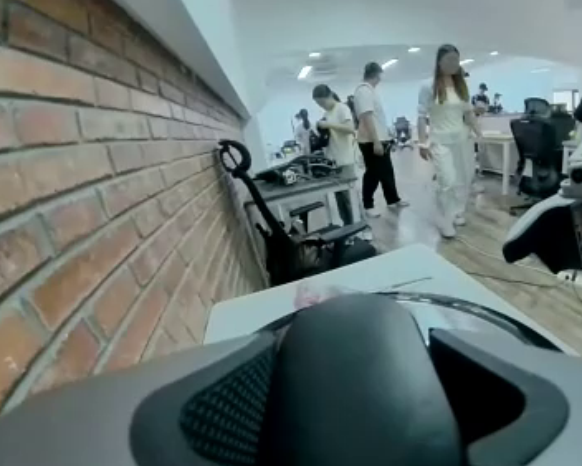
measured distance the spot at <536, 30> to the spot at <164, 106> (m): 5.041
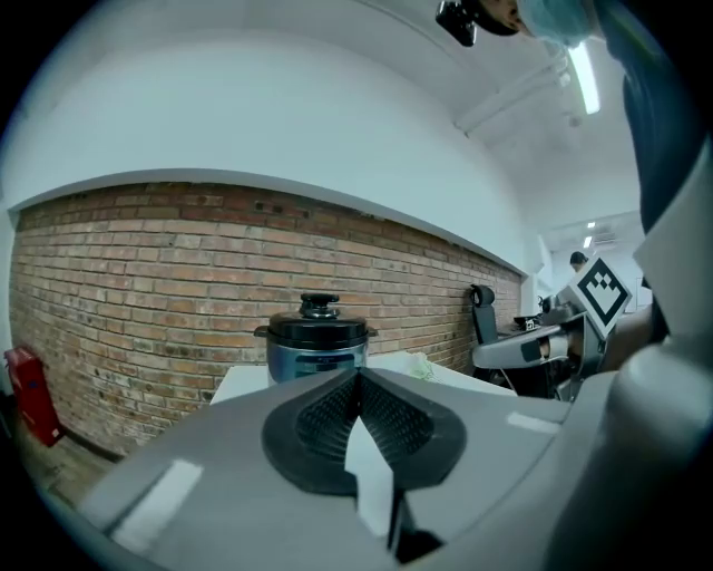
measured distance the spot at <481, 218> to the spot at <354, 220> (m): 1.094
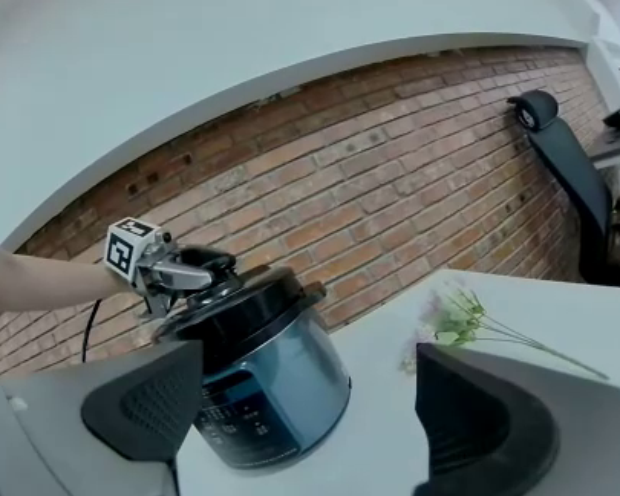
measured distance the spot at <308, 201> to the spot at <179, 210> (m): 0.365
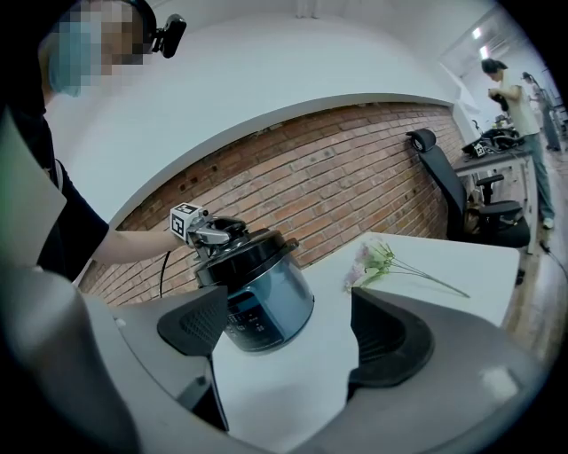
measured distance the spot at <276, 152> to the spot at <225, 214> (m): 0.381
